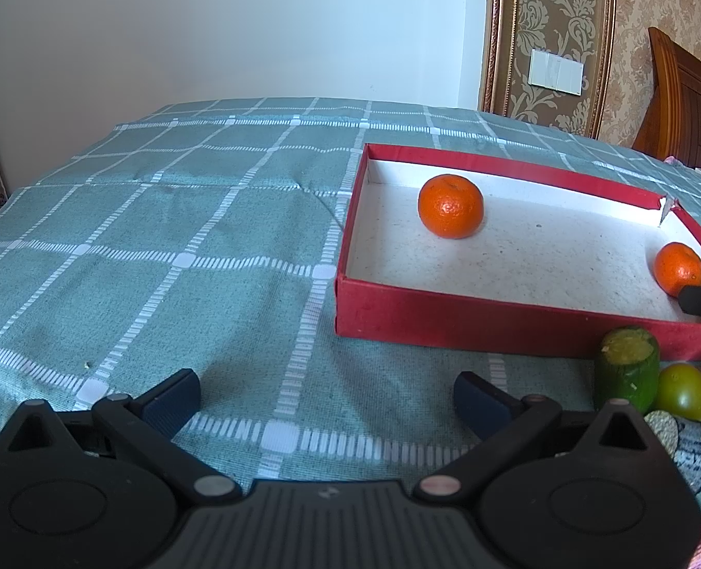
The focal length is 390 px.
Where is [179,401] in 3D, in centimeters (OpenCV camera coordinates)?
(-5.8, 4.0, 11.8)

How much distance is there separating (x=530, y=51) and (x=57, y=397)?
0.99 m

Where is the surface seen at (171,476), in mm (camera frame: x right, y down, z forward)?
(-33, 37, 61)

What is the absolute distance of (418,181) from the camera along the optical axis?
1.017 ft

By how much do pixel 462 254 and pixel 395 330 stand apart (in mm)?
91

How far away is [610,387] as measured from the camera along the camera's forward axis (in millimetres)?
131

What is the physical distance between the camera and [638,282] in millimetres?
227

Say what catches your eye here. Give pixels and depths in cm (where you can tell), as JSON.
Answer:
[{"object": "yellow-green round fruit", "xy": [683, 392]}, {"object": "checked bedspread", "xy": [132, 265], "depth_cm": 21.7}]

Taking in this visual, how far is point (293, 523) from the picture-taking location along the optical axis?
5.1 cm

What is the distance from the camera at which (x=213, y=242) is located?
0.787 feet

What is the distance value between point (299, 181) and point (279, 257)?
0.371 feet

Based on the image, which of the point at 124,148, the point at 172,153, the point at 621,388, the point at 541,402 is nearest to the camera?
the point at 541,402

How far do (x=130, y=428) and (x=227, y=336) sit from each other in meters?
0.10

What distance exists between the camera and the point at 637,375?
0.12 metres

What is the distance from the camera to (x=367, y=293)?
0.16 metres

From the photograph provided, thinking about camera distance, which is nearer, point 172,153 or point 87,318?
point 87,318

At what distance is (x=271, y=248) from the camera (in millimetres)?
235
